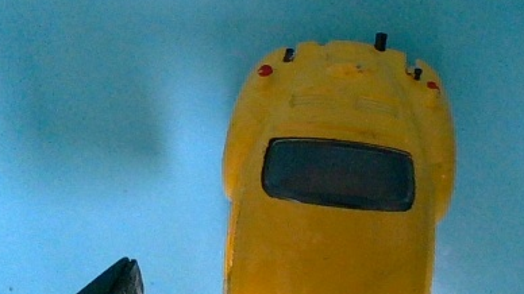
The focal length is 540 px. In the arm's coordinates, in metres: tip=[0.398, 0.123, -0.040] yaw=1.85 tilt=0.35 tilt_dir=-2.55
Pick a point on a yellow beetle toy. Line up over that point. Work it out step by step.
Yellow beetle toy: pixel (330, 262)
Where the gripper would land: (349, 262)
Offset right in the picture ≈ -0.003 m
Offset up in the picture ≈ 0.008 m
Picture right, in the arm's axes = (cos(yaw), sin(yaw)) = (cos(1.85), sin(1.85)) = (-0.276, 0.961)
Picture up, in the arm's axes = (-sin(yaw), cos(yaw)) = (-0.961, -0.276)
Move = offset right × picture right + offset up × picture up = -0.003 × (-0.276, 0.961) + 0.008 × (-0.961, -0.276) = (-0.007, -0.005) m
Target = tip + move = (0.398, 0.123) + (-0.007, -0.005) = (0.391, 0.118) m
Distance to move = √((-0.007)² + (-0.005)²) = 0.009 m
Lined up to begin with (within 0.02 m)? 0.009 < 0.02, so yes
